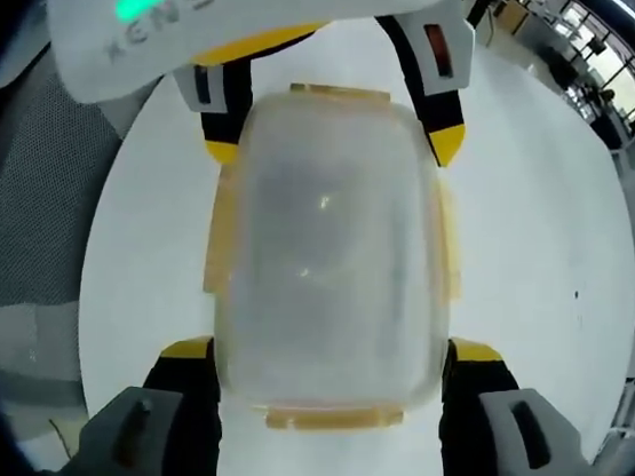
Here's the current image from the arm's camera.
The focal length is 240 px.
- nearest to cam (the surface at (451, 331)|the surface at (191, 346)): surface at (191, 346)
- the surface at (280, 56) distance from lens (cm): 23.2
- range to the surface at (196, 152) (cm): 19.3
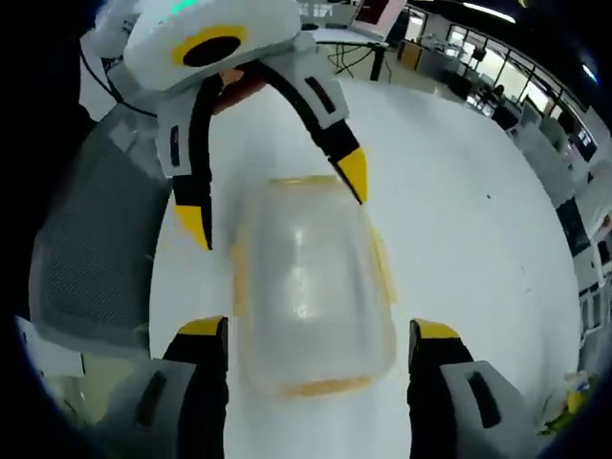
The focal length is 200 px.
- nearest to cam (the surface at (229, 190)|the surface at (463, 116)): surface at (229, 190)
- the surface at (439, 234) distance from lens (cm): 25.1
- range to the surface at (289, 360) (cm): 17.5
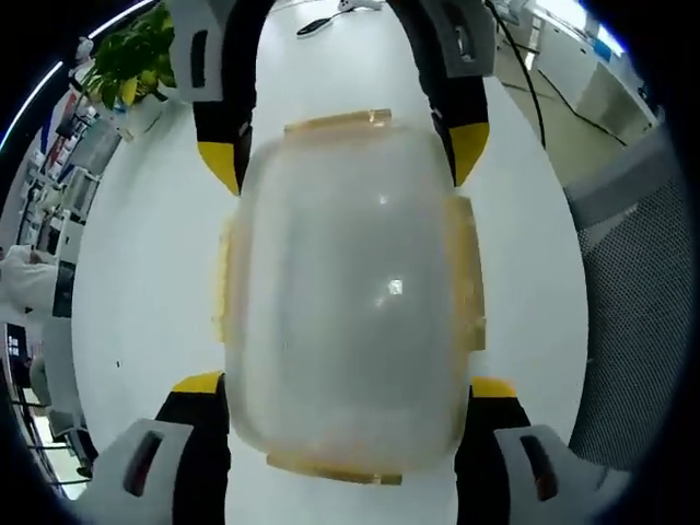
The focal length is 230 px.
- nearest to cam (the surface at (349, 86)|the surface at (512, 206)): surface at (512, 206)
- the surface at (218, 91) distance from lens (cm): 6.0
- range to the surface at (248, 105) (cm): 7.9
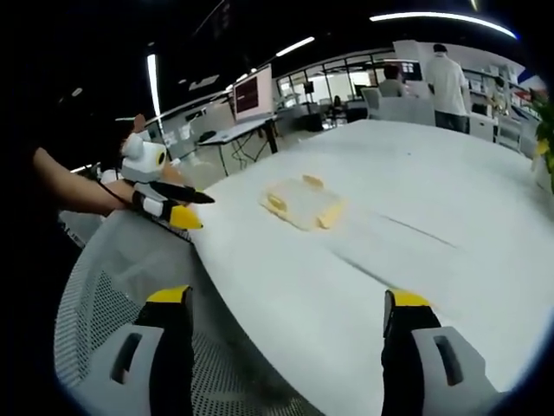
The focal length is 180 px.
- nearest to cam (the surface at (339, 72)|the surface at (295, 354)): surface at (295, 354)
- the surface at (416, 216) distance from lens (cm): 24.6
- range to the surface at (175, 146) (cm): 412.2
